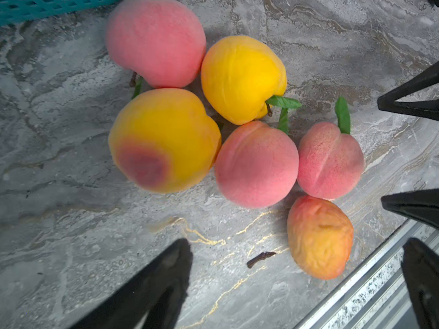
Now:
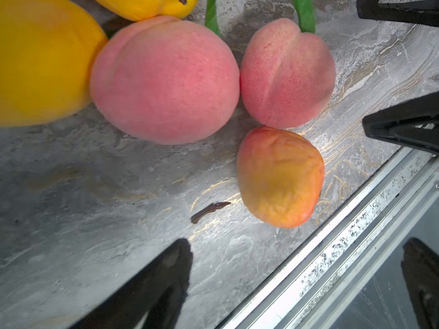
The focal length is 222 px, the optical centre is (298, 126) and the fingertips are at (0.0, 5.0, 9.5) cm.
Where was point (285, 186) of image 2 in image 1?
[327, 246]
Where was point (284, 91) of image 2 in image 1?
[330, 177]
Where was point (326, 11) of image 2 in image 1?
[354, 105]
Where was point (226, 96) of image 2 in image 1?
[294, 179]
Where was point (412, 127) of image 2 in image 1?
[415, 208]
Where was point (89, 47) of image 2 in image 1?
[216, 144]
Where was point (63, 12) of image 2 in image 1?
[207, 126]
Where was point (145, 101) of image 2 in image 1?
[250, 184]
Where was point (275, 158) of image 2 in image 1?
[320, 223]
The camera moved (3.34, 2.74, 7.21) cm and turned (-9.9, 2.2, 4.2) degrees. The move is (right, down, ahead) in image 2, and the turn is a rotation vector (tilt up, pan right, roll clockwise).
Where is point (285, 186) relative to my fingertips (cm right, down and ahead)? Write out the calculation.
In image 1: (327, 246)
Lens distortion: small
Without the rotation = (327, 246) rotated by (9.9, -2.2, -4.2) degrees = (323, 198)
Parallax in x = 323 − 285 = 38 px
Pixels from centre = 323 − 298 = 25 px
Depth = (focal length × move right − pixels from centre × move ahead) ÷ parallax = (222 × 3.34 − 25 × 7.21) ÷ 38 = (741.48 − 180.25) ÷ 38 = 561.23 ÷ 38 = 14.8 cm
Right of the camera ≈ -0.9 cm
Down from the camera ≈ 3.8 cm
From the fingertips = (right, down, depth) − fingertips = (-0.9, 3.8, 14.8) − (0.0, 5.0, 9.5) = (-0.9, -1.2, 5.3) cm
Would the fingertips close on that exact spot? no
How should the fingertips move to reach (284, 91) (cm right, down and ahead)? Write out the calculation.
In image 1: (330, 177)
Lens distortion: small, but non-square pixels can throw off triangulation
Depth ≈ 14.6 cm
Right of the camera ≈ -0.9 cm
Down from the camera ≈ -2.1 cm
From the fingertips = (right, down, depth) − fingertips = (-0.9, -2.1, 14.6) − (0.0, 5.0, 9.5) = (-0.9, -7.1, 5.1) cm
Would the fingertips close on that exact spot? no
